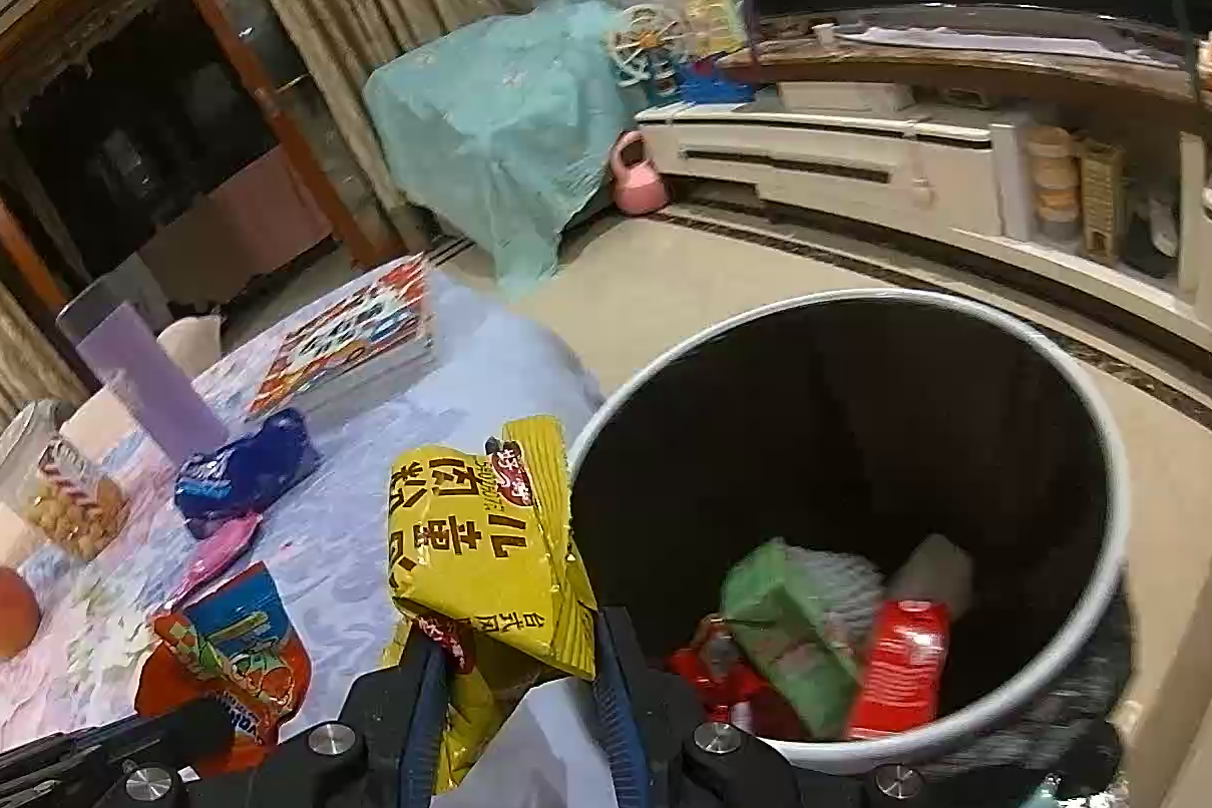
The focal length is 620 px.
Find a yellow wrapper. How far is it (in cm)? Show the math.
Location: (483, 559)
Opposite edges: (407, 618), (588, 583)
Size in pixels = sqrt((588 - 407)^2 + (618 - 583)^2) = 184 px
Physical size: about 3.4 cm
Depth = focal length * physical size / size in pixels = 620 * 3.4 / 184 = 11.5 cm
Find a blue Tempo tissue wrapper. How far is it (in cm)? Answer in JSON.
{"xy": [228, 482], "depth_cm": 37.4}
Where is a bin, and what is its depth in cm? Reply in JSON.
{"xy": [867, 423], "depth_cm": 25.9}
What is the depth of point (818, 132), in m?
1.055
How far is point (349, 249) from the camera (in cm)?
273.6
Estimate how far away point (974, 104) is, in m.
0.764
